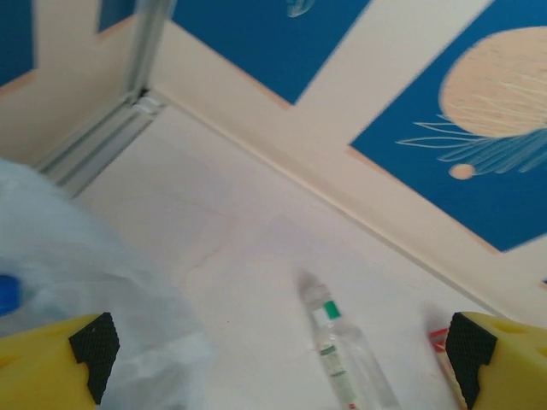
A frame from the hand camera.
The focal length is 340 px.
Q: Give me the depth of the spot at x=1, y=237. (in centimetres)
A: The camera sees the spot at x=1, y=237 at a depth of 17 centimetres.
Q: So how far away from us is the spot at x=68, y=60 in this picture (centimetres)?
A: The distance between the lens and the spot at x=68, y=60 is 42 centimetres.
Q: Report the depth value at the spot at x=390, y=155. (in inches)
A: The spot at x=390, y=155 lies at roughly 24 inches from the camera.
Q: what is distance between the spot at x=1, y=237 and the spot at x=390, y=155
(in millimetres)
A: The direct distance between the spot at x=1, y=237 and the spot at x=390, y=155 works out to 578 millimetres.
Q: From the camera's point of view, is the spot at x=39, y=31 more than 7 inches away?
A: yes
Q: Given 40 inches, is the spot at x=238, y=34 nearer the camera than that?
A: yes
